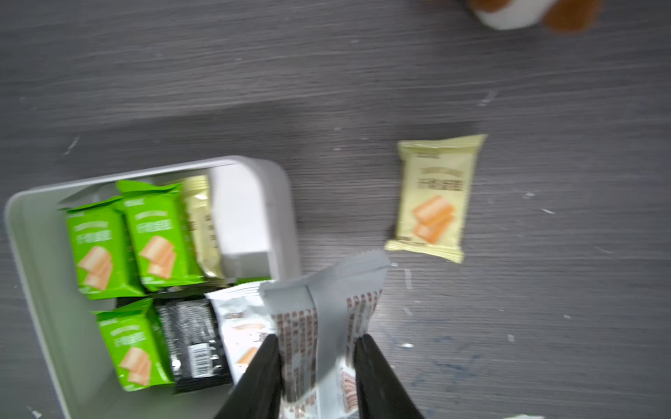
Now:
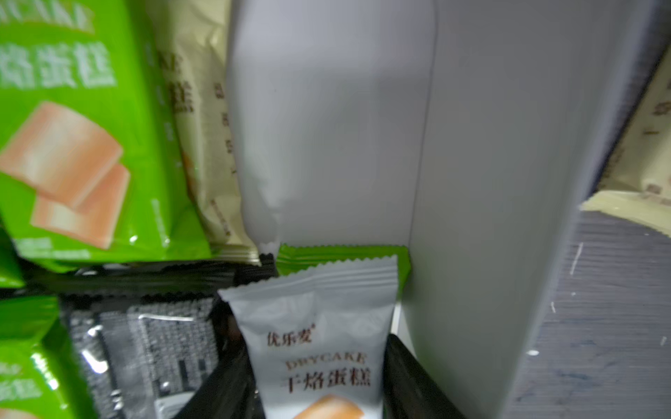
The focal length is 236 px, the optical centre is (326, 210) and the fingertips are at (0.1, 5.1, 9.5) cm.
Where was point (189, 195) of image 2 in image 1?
[194, 258]
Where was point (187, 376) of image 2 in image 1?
[201, 334]
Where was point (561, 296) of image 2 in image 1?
[409, 303]
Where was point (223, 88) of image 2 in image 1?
[210, 216]
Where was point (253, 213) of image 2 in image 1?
[225, 263]
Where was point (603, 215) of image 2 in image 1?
[409, 251]
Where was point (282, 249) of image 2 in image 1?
[237, 280]
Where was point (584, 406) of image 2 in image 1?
[473, 395]
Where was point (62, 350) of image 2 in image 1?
[152, 319]
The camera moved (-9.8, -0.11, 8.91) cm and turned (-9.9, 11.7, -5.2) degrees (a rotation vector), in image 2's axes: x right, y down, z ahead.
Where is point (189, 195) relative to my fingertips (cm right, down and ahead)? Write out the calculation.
Same point in image 1: (194, 258)
Lens distortion: small
Corrected for the turn = (194, 258) rotated by (9.9, -11.7, 5.2) degrees = (122, 205)
Shift in x = 122 - 189 = -67 px
Pixels from centre = 122 - 326 = -204 px
Depth = (focal length · move right - pixels from centre · move ahead) / shift = (236 · (-9.8) - (-204) · 8.91) / (-67) = (-2312.8 - (-1817.64)) / (-67) = -495.16 / (-67) = 7.4 cm
Right of the camera = (x - centre x) · depth / focal length = (189 - 326) · 7.4 / 236 = -4.3 cm
Down from the camera = (y - centre y) · depth / focal length = (195 - 210) · 7.4 / 236 = -0.5 cm
From the fingertips = (right, down, depth) - fingertips = (-4.3, -0.5, 7.4) - (0.1, 5.1, 9.5) = (-4.4, -5.6, -2.1) cm
Is that point where the fingertips would close? no
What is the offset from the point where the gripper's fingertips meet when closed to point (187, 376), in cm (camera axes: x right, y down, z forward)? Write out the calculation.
Same point in image 1: (201, 334)
Lens distortion: small, but non-square pixels can throw off triangulation
Depth by eye ≈ 7.6 cm
Right of the camera ≈ -4.5 cm
Down from the camera ≈ 5.0 cm
From the fingertips = (right, down, depth) - fingertips = (-4.5, 5.0, 7.6) - (0.1, 5.1, 9.5) = (-4.6, -0.1, -1.9) cm
Is that point where the fingertips would close? maybe
